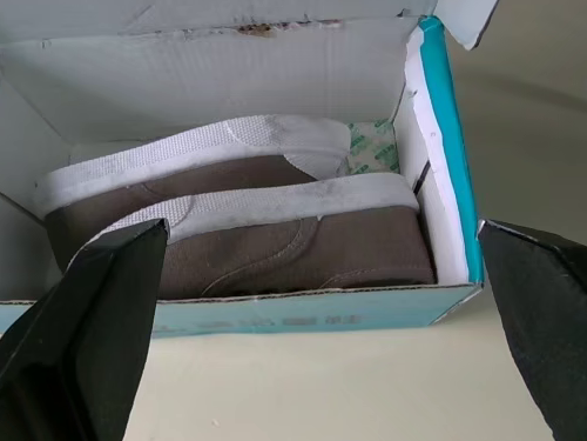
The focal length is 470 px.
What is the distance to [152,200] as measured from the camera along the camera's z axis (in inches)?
9.05

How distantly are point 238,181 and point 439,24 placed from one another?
0.116 meters

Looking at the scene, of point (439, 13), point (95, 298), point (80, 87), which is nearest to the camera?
point (95, 298)

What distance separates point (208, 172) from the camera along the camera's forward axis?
22.8cm

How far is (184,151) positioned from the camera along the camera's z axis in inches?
9.06

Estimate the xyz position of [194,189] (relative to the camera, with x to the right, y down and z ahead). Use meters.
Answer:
(-0.049, -0.015, 0.228)

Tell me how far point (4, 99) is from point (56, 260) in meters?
0.089

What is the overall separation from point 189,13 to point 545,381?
197 millimetres

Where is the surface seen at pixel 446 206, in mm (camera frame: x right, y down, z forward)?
(60, -6, 184)

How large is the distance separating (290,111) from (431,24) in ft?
0.297

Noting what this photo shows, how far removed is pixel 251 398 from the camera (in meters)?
0.231

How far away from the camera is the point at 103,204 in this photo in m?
0.233

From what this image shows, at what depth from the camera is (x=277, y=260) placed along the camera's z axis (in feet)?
0.669

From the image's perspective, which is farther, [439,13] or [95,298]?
[439,13]

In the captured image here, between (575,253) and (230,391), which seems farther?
(230,391)

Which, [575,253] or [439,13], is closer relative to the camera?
[575,253]

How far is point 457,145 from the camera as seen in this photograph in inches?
7.30

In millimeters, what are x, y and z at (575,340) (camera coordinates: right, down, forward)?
(43, 18, 71)

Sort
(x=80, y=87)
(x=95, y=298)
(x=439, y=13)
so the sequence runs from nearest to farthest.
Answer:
(x=95, y=298)
(x=439, y=13)
(x=80, y=87)

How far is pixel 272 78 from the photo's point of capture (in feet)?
0.793

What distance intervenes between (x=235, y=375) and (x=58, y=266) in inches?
4.81

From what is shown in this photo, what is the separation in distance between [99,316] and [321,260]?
0.143 meters

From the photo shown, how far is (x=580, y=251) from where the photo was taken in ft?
0.256
